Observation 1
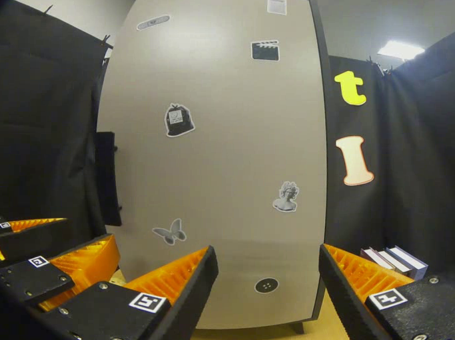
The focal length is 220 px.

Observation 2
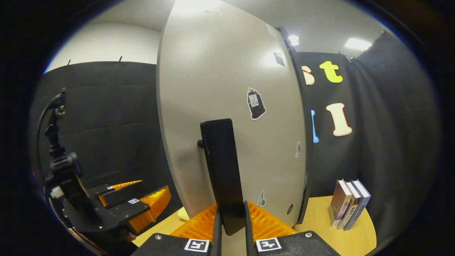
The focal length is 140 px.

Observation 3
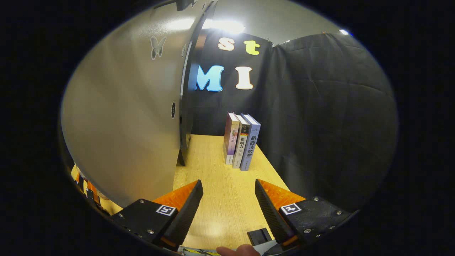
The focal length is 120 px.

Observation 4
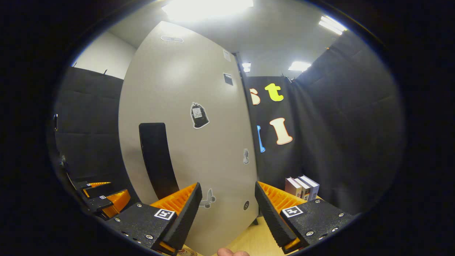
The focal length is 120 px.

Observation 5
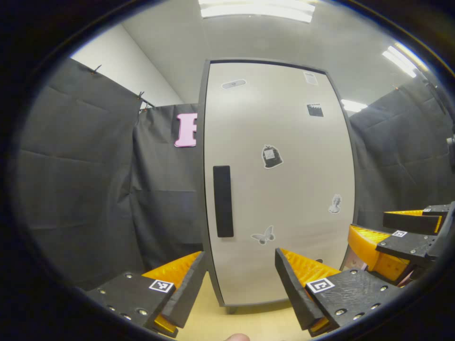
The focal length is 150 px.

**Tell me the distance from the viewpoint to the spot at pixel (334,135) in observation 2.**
Around 78.2 centimeters.

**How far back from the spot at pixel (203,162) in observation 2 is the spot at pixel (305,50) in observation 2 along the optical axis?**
I'd say 93.8 centimeters.

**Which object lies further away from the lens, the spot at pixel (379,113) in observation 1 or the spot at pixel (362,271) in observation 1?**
The spot at pixel (379,113) in observation 1.

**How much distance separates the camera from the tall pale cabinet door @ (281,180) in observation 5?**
Maybe 30.9 centimeters.

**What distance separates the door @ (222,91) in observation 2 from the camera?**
Depth: 15.5 centimeters.

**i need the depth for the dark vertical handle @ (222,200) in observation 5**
30.0 centimeters from the camera.

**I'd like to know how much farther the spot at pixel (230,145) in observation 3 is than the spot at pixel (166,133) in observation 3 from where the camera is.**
24.7 centimeters farther.

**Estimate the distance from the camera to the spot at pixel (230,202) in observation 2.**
Its depth is about 11.1 centimeters.

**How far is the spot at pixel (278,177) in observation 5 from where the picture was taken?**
It's roughly 31.0 centimeters from the lens.

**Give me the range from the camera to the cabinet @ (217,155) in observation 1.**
Its depth is about 26.7 centimeters.

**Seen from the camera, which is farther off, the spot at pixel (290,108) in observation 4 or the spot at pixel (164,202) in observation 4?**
the spot at pixel (290,108) in observation 4

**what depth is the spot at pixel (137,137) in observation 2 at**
It's roughly 88.5 centimeters from the lens.

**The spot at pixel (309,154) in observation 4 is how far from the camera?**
Approximately 83.3 centimeters.

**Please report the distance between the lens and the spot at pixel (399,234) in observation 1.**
It's roughly 73.2 centimeters from the lens.

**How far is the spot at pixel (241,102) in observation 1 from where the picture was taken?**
The spot at pixel (241,102) in observation 1 sits about 26.1 centimeters away.

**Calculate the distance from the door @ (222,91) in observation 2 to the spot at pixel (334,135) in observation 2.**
roughly 100.4 centimeters

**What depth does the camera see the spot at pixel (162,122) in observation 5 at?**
Approximately 126.9 centimeters.

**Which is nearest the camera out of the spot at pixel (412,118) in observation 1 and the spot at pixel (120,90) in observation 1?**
The spot at pixel (120,90) in observation 1 sits closer.

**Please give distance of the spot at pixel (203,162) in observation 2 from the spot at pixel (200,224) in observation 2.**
That's roughly 6.8 centimeters.

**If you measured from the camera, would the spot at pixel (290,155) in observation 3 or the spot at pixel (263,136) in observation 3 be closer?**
Going with the spot at pixel (290,155) in observation 3.

